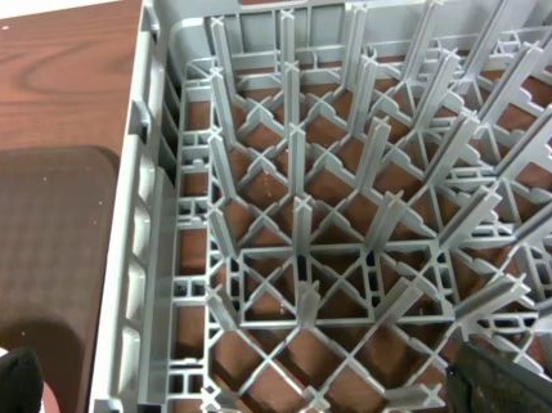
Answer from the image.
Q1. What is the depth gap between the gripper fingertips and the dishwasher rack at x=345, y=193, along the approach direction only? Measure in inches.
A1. Along the gripper's pointing direction, the dishwasher rack at x=345, y=193 lies ahead of the fingertips by 9.8 in.

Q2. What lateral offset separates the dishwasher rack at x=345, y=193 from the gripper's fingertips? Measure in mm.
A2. Seen from the wrist camera, the dishwasher rack at x=345, y=193 is offset from the fingertips by 85 mm right.

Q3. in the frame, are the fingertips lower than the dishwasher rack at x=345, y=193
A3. Yes.

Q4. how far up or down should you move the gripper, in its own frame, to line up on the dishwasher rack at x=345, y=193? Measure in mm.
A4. In the tool frame, the vertical correction needed to align with the dishwasher rack at x=345, y=193 is 42 mm down.

